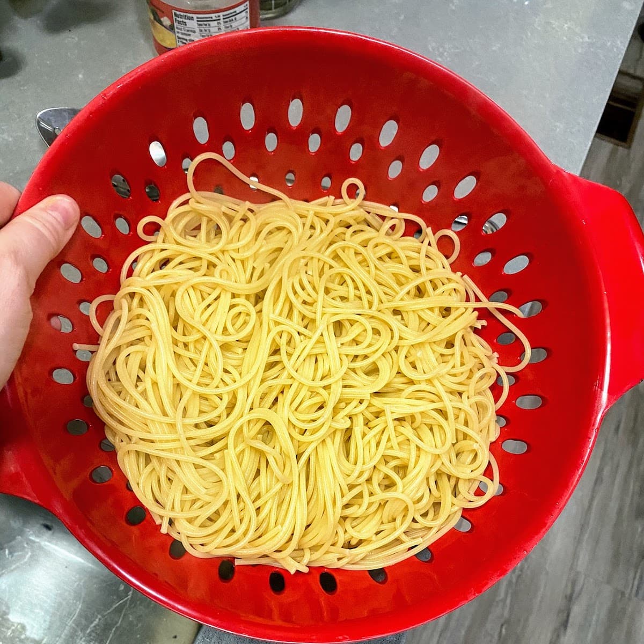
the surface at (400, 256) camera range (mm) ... 391
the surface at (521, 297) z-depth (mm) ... 369
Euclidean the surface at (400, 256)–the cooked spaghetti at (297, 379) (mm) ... 79
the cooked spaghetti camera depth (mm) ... 360
